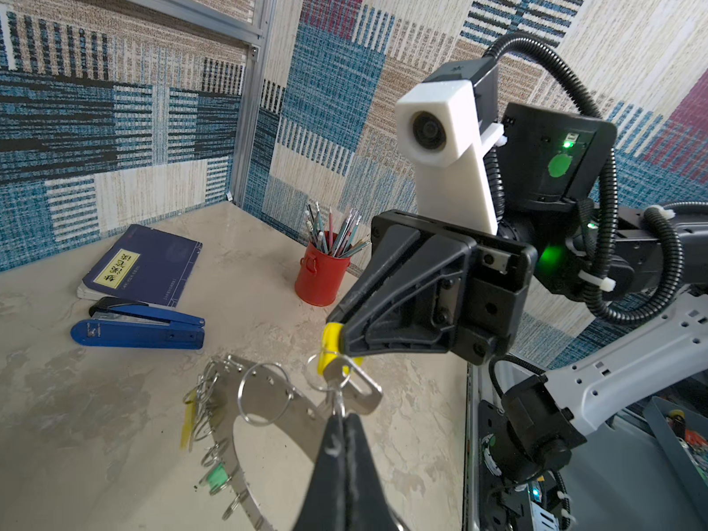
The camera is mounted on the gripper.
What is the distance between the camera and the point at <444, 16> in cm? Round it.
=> about 54 cm
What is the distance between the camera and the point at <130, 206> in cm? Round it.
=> about 58 cm
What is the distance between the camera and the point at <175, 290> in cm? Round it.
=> about 49 cm
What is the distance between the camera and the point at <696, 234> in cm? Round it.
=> about 26 cm
